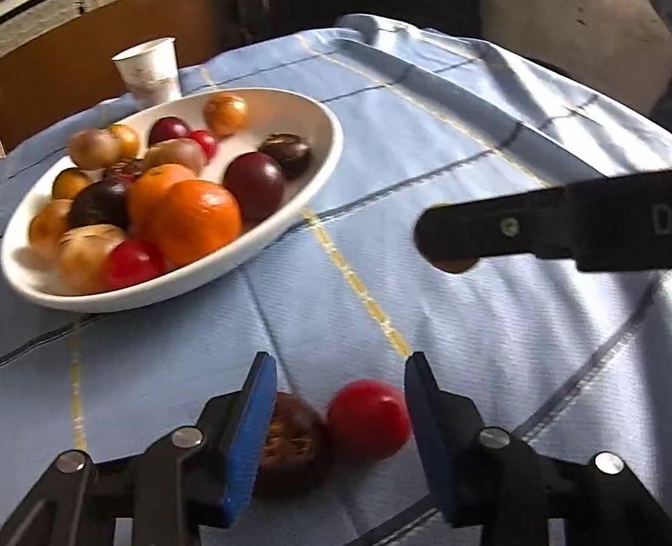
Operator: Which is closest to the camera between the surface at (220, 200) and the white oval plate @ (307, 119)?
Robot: surface at (220, 200)
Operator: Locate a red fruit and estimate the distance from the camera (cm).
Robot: (368, 418), 12.7 centimeters
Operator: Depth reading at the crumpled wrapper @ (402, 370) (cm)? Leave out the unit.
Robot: Not in frame.
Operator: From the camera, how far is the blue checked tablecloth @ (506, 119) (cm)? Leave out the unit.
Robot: 29.0
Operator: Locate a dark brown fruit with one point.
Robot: (297, 444)
